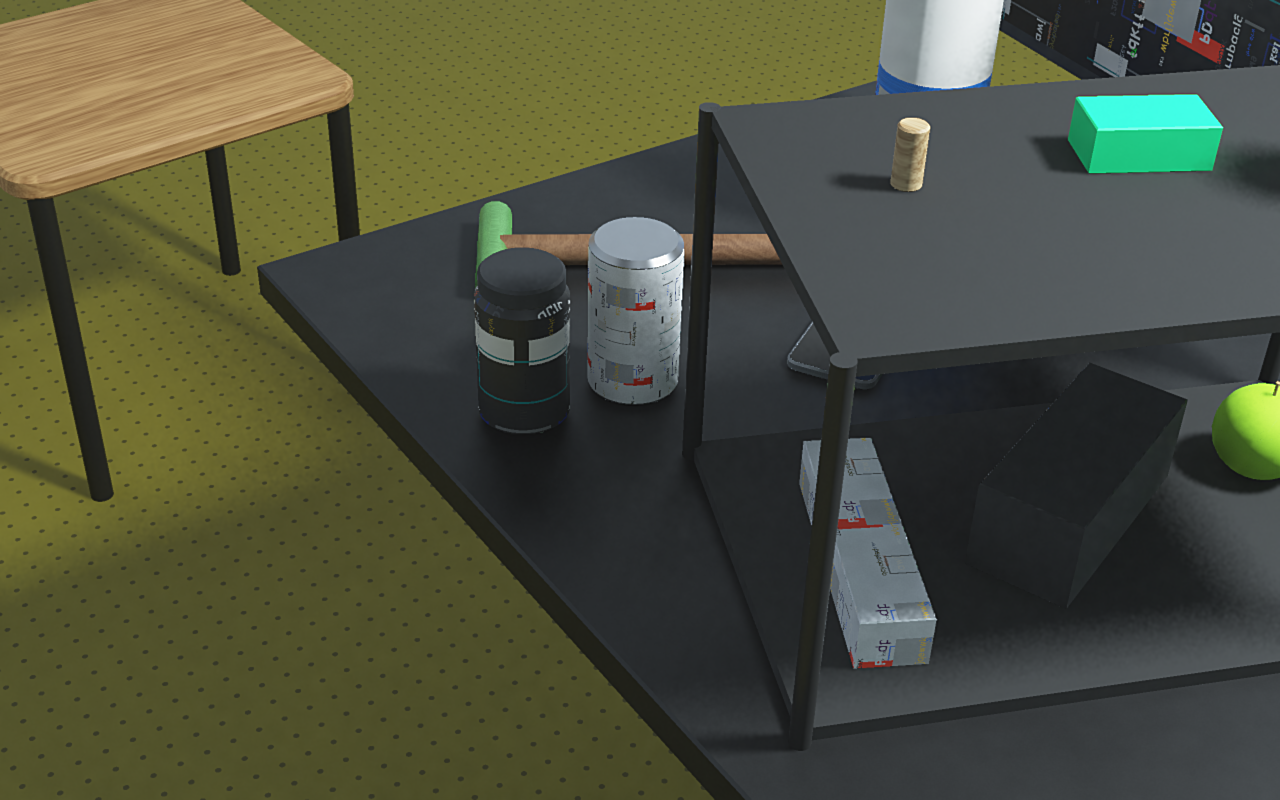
Which is at less depth: the cylinder at (910,154) or the can at (634,310)? Reply in plain English.
I'd say the cylinder.
Which is at less depth: the surface at (674,793) or the block at (1144,134)? Reply in plain English.
I'd say the block at (1144,134).
Which is at less depth: the surface at (587,474) or the surface at (1183,694)? Reply in plain English.
I'd say the surface at (1183,694).
